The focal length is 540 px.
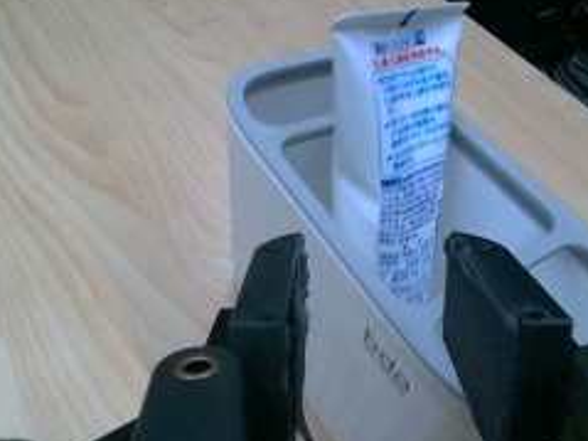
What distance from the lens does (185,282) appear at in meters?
0.271

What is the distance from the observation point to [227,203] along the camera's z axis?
308 millimetres

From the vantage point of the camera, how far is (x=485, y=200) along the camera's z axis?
0.618 ft

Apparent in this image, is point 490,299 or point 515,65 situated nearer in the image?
point 490,299

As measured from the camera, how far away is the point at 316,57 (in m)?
0.209

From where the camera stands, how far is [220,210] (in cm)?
30.3

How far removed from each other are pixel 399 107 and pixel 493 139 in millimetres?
242

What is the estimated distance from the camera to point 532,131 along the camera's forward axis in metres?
0.382

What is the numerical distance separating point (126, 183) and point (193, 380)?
0.261 metres

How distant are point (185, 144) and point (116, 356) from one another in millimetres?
143

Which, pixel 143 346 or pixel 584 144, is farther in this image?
pixel 584 144

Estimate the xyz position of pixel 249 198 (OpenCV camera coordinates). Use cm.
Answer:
(-1.6, -0.8, 19.7)

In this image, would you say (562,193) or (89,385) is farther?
(562,193)

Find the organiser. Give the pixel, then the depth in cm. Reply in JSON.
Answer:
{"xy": [330, 301], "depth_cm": 16.8}

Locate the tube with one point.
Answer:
(402, 153)

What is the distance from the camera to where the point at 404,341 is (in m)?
0.135

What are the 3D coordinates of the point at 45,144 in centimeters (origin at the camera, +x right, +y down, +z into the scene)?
(-14.5, -4.4, 32.5)

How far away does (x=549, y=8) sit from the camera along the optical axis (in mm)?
1574

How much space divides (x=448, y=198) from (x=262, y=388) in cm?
15.0
